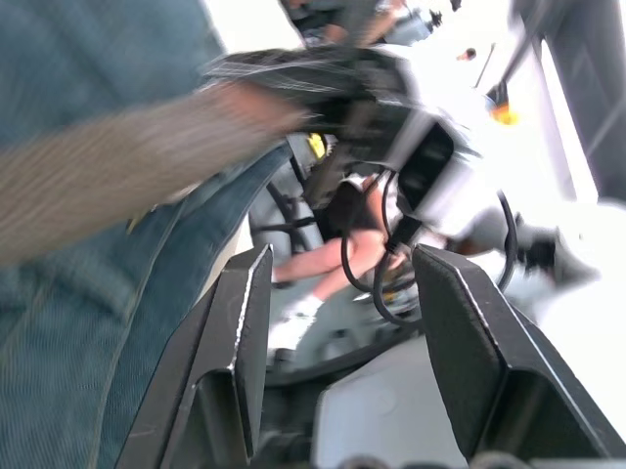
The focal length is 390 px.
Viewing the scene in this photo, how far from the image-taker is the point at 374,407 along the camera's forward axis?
0.234 m

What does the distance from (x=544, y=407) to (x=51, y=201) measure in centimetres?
15.4

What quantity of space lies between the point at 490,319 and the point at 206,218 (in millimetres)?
224

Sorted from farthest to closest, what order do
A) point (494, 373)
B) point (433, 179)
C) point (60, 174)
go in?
1. point (433, 179)
2. point (60, 174)
3. point (494, 373)

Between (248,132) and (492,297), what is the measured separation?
0.116m

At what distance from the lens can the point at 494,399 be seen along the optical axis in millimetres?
63

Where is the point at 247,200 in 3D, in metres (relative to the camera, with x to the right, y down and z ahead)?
(-0.048, -0.026, 0.305)

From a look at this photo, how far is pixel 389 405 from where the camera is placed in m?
0.230

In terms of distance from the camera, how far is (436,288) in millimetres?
86

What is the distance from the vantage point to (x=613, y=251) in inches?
9.28

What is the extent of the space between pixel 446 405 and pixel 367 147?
123 mm

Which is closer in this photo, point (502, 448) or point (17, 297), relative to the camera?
point (502, 448)

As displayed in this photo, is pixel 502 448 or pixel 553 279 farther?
pixel 553 279

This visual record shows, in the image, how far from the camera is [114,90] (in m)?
0.212

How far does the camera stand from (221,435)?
66mm

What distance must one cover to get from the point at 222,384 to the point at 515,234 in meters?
0.233

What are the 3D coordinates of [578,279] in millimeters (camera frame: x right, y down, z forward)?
(162, 28, 231)

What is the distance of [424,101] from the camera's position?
16.9cm

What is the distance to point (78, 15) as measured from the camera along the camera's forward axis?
0.200m

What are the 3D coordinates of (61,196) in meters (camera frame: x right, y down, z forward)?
(-0.088, -0.013, 0.137)

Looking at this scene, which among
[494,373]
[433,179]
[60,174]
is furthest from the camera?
[433,179]

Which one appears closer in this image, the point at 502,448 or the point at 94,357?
the point at 502,448
